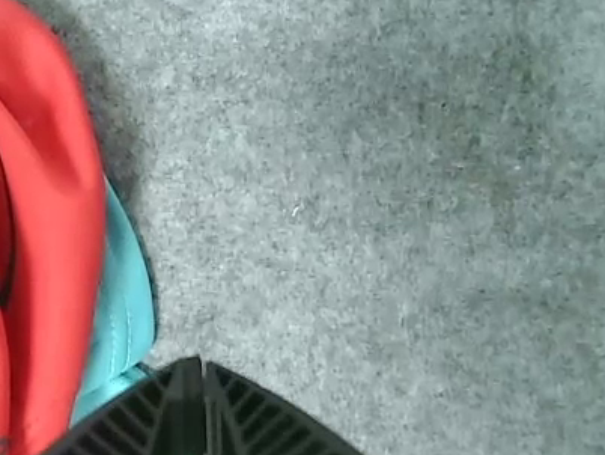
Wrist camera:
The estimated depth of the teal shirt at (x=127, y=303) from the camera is 21.8 centimetres.
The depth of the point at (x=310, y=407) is 23.4 centimetres.
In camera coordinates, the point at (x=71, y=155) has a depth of 19.4 centimetres.
